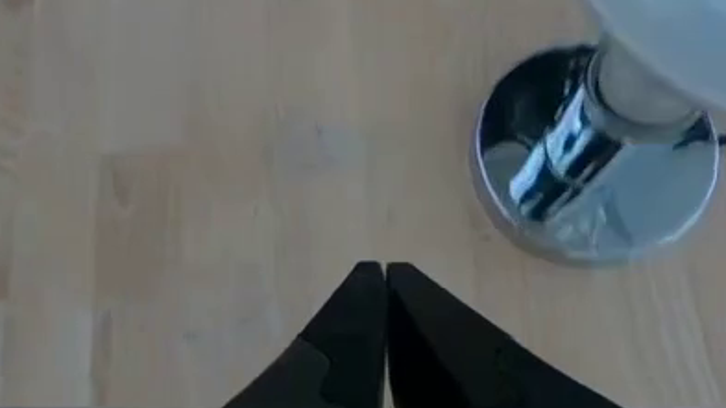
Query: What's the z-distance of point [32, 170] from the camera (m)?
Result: 0.285 m
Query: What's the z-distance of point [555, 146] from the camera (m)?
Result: 0.253 m
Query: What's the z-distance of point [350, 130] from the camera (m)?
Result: 0.282 m
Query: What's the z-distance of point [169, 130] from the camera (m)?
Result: 0.287 m
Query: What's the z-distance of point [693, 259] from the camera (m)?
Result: 0.260 m
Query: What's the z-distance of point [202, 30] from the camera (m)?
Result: 0.300 m
